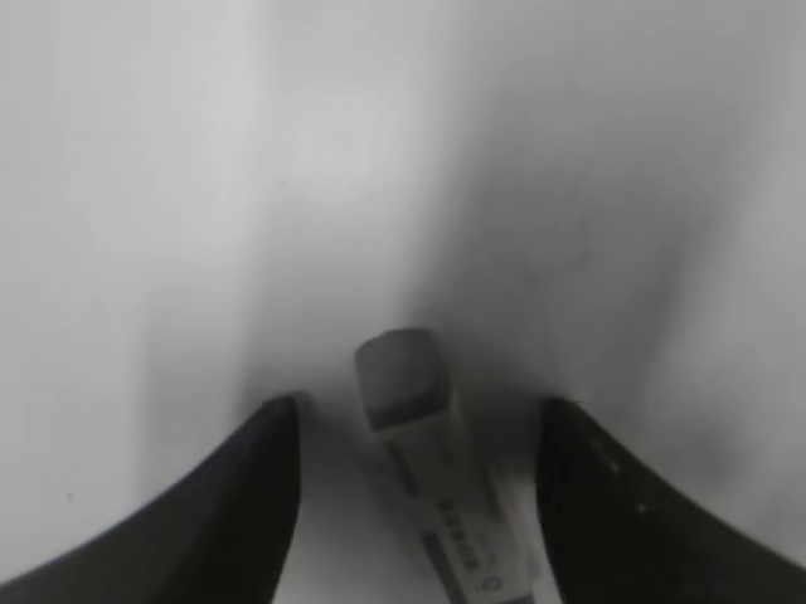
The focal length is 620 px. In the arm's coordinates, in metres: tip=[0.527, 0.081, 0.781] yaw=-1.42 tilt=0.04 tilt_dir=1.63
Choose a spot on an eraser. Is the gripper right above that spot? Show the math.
Eraser: at (422, 441)
Where the gripper would land: (417, 463)
Gap right in the picture ≈ 0.001 m
Gap up in the picture ≈ 0.005 m
Picture right, in the arm's axes = (cos(yaw), sin(yaw)) = (cos(-1.42), sin(-1.42)) = (0.150, -0.989)
Picture up, in the arm's axes = (-sin(yaw), cos(yaw)) = (0.989, 0.150)
Move = gap right × picture right + gap up × picture up = 0.001 × (0.150, -0.989) + 0.005 × (0.989, 0.150) = (0.005, 0.000) m
Goal = tip + move = (0.527, 0.081) + (0.005, 0.000) = (0.532, 0.081) m
Length of the move = √(0.005² + 0.000²) = 0.005 m
Lined up (within 0.02 m)? 0.005 < 0.02, so yes
